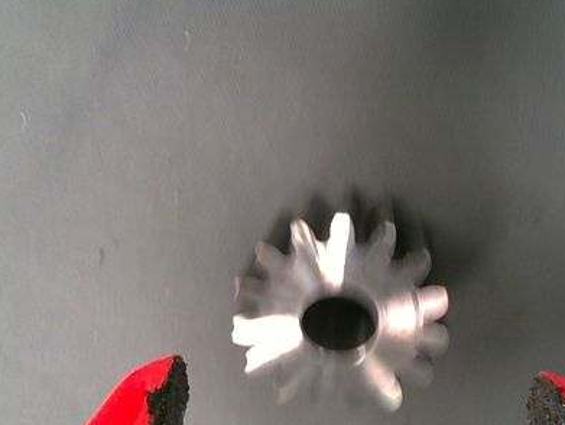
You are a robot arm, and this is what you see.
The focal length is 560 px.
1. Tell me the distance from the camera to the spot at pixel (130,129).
12.8 cm
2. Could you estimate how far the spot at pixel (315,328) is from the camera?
10.9 cm
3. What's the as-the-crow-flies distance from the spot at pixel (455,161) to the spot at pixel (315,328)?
4.7 cm
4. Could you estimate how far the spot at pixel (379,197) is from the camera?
12.4 cm
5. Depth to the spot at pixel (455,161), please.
11.9 cm
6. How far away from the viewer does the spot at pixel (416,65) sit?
11.5 cm
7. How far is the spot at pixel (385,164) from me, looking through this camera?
12.2 cm
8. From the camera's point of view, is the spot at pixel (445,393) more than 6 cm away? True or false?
True
